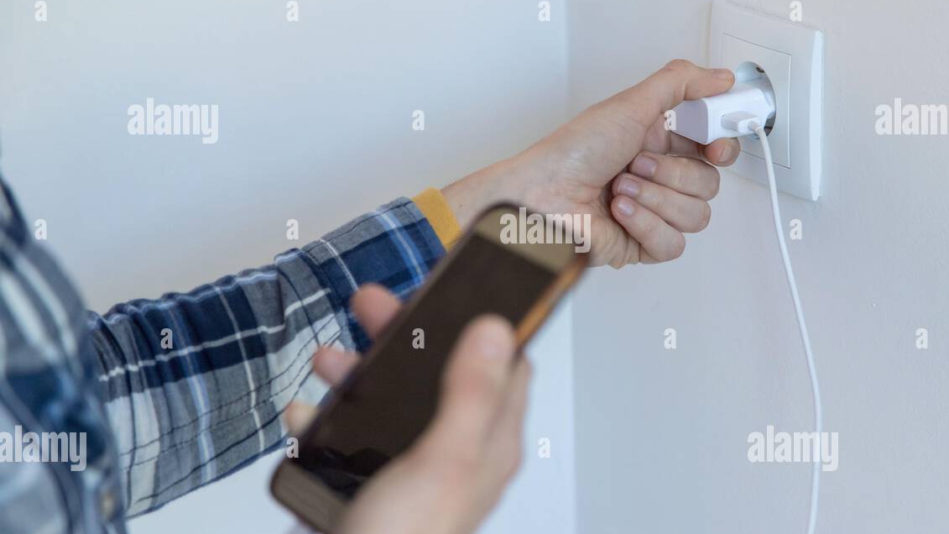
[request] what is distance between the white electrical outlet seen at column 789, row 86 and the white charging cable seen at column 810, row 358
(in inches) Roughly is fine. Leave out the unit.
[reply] 5
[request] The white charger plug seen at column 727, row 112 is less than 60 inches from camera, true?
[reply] yes
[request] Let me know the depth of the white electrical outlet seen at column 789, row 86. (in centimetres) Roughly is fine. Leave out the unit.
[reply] 77
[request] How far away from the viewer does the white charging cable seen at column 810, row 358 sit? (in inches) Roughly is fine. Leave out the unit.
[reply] 30
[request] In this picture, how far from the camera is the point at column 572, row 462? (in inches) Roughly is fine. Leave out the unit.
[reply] 41
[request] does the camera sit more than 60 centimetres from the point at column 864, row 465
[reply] yes
